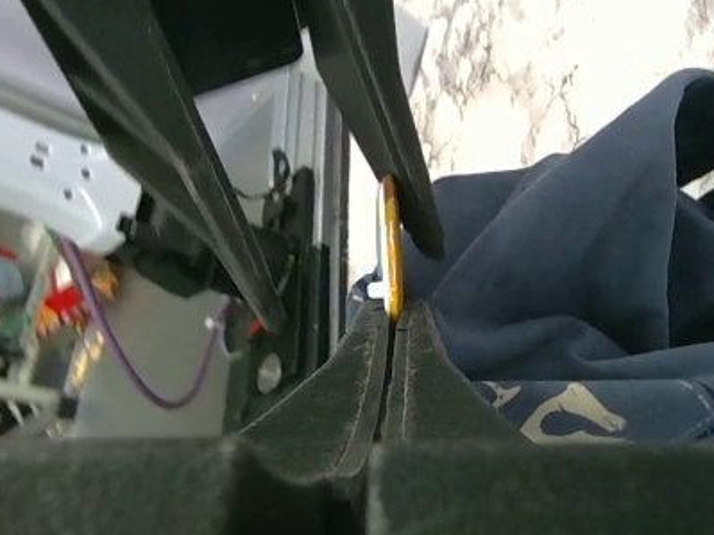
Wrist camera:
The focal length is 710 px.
Work out how far the spot at column 629, row 421 is from the camera's viewpoint. Use metres.
It's about 0.155m away.
Distance between the spot at column 33, row 526 and the spot at column 462, row 197 please
Use metres.
Somewhere around 0.187m.
Based on this photo, what's the distance between the spot at column 199, row 322 and the spot at column 612, row 102? Use metres.
Looks like 0.476m.
I need to know if the spot at column 33, row 526 is closer than 0.01m to the camera. (Y/N)
N.
What's the 3D distance the spot at column 561, row 346 to the spot at column 629, row 421? Use metres.
Around 0.028m, point to point.
Checking: how far is the spot at column 199, row 322 from my camera right now? Use metres.
It's roughly 0.715m from the lens.
How far is the spot at column 462, row 197 from where the picture was taken? Use metres.
It's 0.212m away.
